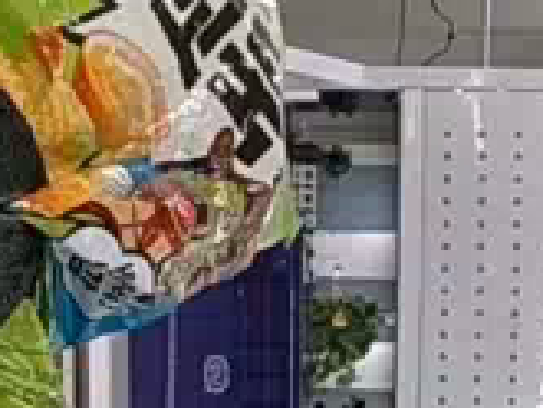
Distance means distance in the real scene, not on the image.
Pixel column 409, row 241 and pixel column 429, row 87 sit about 10.8 centimeters from each other.
Pixel column 429, row 87 has a depth from the camera of 49.0 centimeters.
The photo places pixel column 123, row 396 at a depth of 137.4 centimeters.
